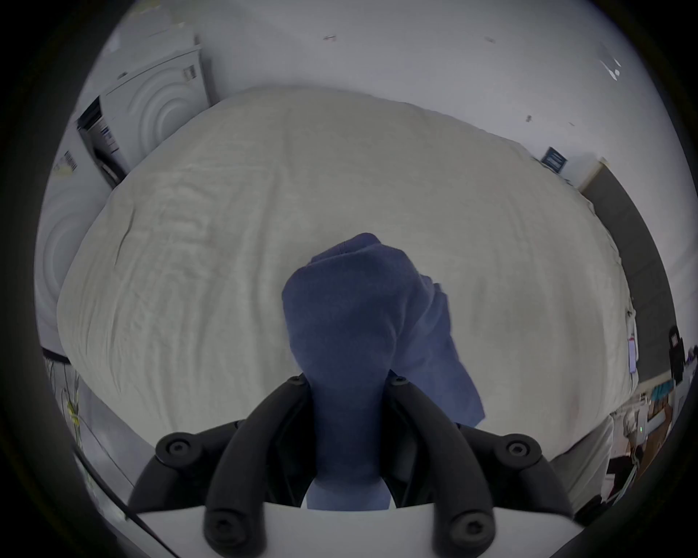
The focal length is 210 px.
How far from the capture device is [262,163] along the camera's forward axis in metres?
0.324

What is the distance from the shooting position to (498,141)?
60.4 cm

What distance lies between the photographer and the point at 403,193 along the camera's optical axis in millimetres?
318

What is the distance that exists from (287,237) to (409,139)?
40.8 cm

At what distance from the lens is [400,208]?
301mm

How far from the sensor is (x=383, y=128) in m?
0.437

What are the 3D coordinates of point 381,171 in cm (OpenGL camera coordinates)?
(5.8, 19.6, -33.8)

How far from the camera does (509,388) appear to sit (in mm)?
198

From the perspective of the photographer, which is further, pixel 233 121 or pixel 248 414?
pixel 233 121

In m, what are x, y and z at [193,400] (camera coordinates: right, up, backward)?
(-0.174, -0.134, -0.160)

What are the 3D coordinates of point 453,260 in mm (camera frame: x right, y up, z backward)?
(149, 28, -272)

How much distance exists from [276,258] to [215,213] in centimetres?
14.2

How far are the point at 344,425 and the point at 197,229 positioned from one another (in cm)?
31.9

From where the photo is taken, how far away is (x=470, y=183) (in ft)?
1.201

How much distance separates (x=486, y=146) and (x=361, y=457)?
2.788 feet

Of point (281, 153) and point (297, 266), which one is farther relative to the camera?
point (281, 153)

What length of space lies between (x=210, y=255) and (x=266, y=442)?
26.1 centimetres

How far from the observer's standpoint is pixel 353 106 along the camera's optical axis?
51.2 centimetres

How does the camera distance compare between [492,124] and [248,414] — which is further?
[492,124]

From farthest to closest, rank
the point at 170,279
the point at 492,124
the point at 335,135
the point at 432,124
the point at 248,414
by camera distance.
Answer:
1. the point at 492,124
2. the point at 432,124
3. the point at 335,135
4. the point at 170,279
5. the point at 248,414

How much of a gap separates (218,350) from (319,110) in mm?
639

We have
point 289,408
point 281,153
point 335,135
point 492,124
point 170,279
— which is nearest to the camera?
point 289,408

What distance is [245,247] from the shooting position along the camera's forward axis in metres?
0.246
